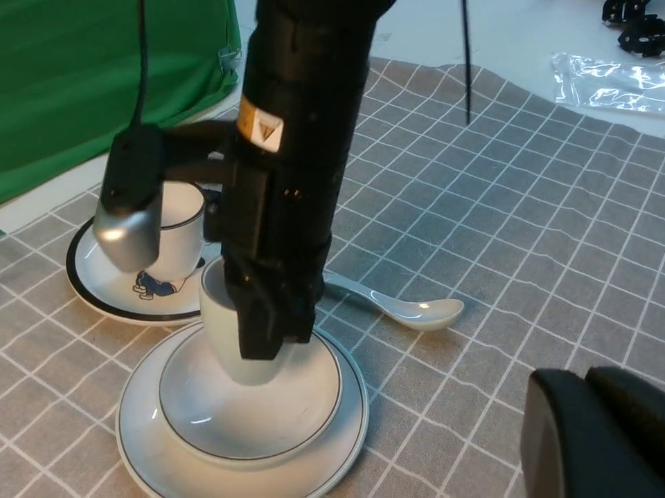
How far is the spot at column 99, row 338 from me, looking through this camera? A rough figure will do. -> 52 cm
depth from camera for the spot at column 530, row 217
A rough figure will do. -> 68 cm
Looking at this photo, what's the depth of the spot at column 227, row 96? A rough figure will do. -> 86 cm
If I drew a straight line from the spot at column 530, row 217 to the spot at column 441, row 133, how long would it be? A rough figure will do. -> 19 cm
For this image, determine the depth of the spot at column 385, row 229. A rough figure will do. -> 66 cm
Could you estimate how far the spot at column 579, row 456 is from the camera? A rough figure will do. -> 9 cm
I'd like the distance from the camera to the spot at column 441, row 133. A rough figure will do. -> 81 cm
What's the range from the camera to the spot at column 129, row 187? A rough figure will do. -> 28 cm
